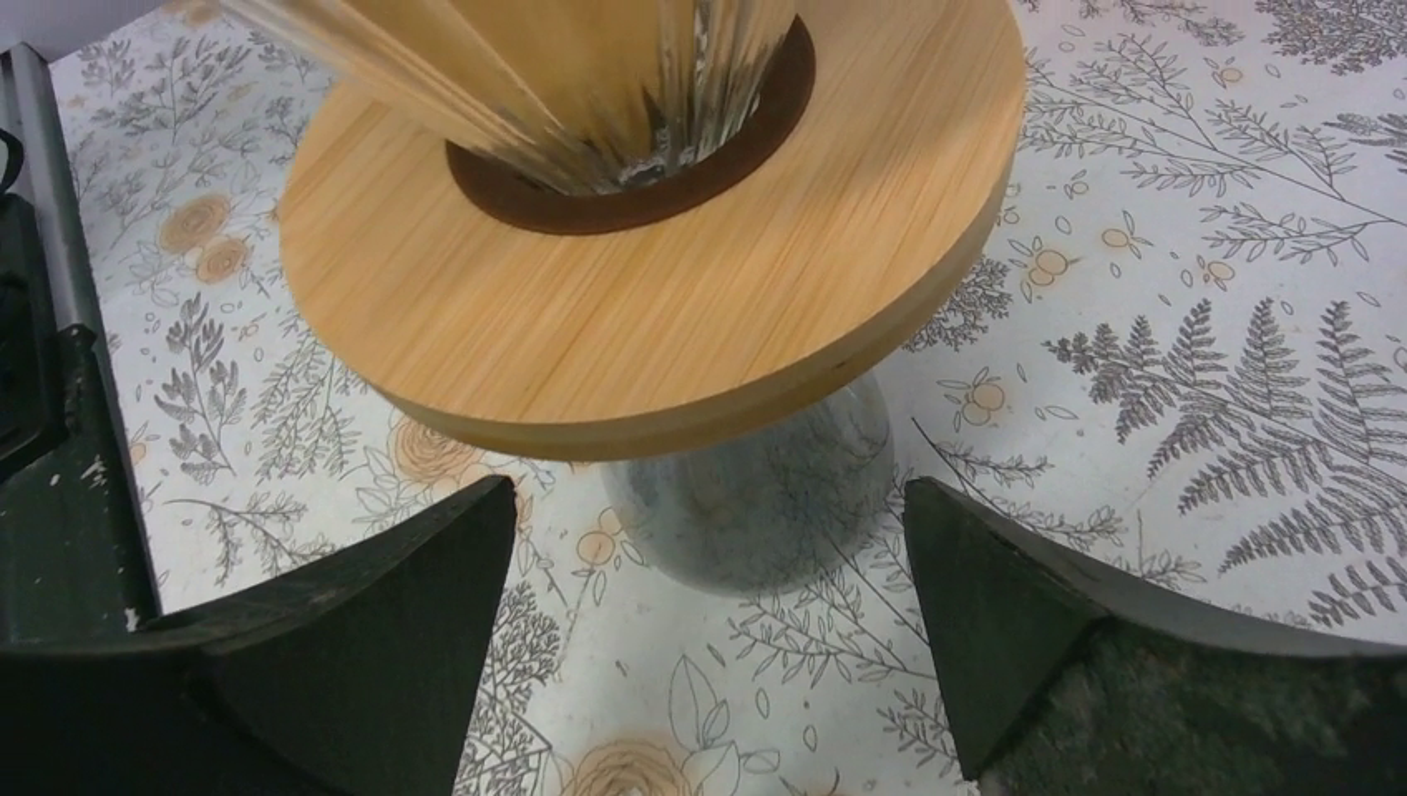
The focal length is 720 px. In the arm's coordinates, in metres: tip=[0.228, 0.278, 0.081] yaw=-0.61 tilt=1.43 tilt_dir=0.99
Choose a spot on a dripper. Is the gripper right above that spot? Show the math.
Dripper: at (666, 284)
Where the gripper would land: (706, 494)
Offset right in the image ≈ 0.009 m, ignoring height (the point only appears left of the landing spot because of the viewpoint)
Offset up in the image ≈ 0.000 m
Image right, in the arm's axes = (cos(yaw), sin(yaw)) = (cos(-0.61), sin(-0.61)) = (0.820, -0.573)
Image up, in the arm's axes = (-sin(yaw), cos(yaw)) = (0.573, 0.820)
Move = offset right × image right + offset up × image up = 0.009 × (0.820, -0.573) + 0.000 × (0.573, 0.820) = (0.007, -0.005) m
Goal = tip + move = (0.228, 0.278) + (0.007, -0.005) = (0.235, 0.273) m
Distance to move = √(0.007² + (-0.005)²) = 0.009 m
Lined up (within 0.02 m)? 0.009 < 0.02, so yes
